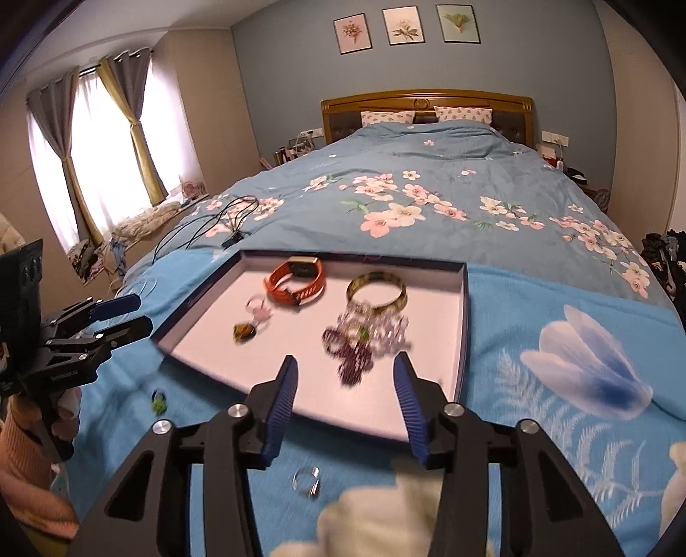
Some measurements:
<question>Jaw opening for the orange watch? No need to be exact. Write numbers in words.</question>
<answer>Sixty-nine millimetres</answer>
